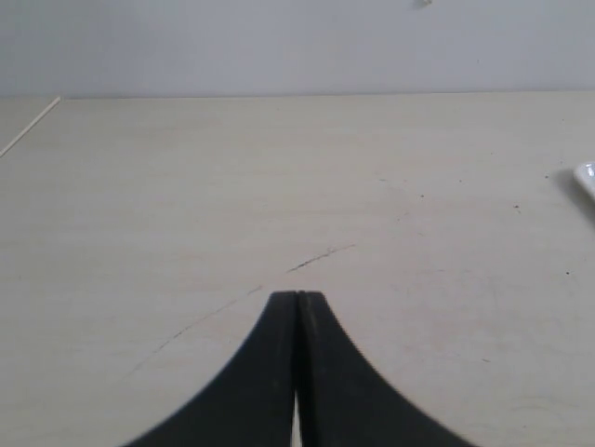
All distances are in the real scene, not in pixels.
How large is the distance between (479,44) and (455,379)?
0.505 meters

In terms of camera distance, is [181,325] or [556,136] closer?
[181,325]

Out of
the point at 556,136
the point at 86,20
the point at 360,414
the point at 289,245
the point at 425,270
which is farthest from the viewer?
the point at 86,20

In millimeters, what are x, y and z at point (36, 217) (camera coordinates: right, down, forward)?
(-250, 14, 447)

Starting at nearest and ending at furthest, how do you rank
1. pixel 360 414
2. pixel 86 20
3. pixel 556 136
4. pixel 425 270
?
pixel 360 414
pixel 425 270
pixel 556 136
pixel 86 20

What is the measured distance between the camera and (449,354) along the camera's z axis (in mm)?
305

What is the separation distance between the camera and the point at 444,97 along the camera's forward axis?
2.143 ft

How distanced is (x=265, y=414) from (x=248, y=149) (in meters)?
0.492

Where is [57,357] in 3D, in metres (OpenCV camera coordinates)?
(-0.162, 0.105, 0.315)

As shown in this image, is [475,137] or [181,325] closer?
[181,325]

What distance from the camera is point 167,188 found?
0.481 metres

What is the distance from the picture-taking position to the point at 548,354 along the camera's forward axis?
0.995 feet

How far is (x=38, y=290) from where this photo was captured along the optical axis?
367mm

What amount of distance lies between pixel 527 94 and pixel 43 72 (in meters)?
0.697

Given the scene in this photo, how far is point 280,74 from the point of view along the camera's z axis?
670 millimetres

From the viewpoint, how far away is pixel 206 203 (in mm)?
456

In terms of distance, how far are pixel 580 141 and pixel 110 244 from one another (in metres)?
0.520

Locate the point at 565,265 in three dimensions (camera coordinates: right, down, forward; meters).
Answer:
(0.215, 0.050, 0.368)

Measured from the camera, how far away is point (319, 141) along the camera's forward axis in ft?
1.829

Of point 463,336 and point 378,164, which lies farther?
point 378,164

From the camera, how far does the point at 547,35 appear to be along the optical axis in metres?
0.630

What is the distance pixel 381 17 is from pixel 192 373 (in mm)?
515

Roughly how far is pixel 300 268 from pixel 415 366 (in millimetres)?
118
